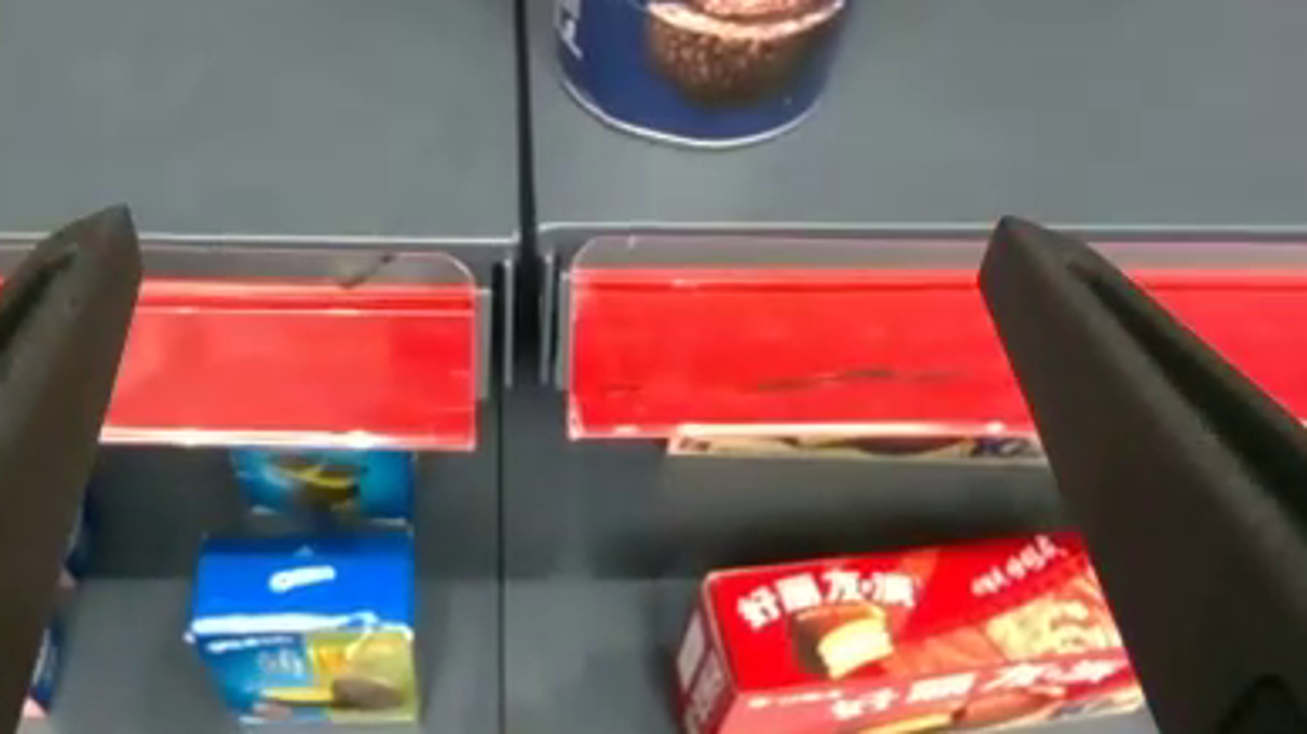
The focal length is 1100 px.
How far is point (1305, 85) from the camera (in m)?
0.277
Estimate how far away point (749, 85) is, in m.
0.255
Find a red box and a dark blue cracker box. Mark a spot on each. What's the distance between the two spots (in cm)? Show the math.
Red box: at (857, 651), depth ≈ 49.2 cm
Dark blue cracker box: at (304, 601), depth ≈ 48.0 cm
Offset across the image ≈ 24.8 cm
Depth offset = 49.2 − 48.0 = 1.2 cm
Distance = √(offset across the image² + depth offset²) = √(24.8² + 1.2²) = 24.8 cm
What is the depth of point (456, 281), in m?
0.246
